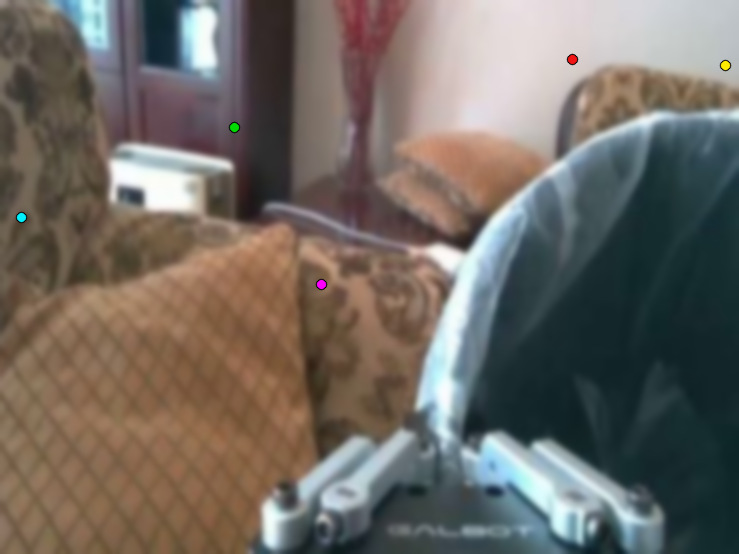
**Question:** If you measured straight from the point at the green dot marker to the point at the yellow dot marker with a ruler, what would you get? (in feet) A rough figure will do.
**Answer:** 6 feet

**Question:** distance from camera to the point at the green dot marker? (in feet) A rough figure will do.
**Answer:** 6 feet

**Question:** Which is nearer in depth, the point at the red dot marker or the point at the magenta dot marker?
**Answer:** The point at the magenta dot marker

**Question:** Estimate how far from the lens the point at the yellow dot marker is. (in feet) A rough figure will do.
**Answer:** 6 feet

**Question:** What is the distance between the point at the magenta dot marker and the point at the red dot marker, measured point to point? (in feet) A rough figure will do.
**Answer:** 5 feet

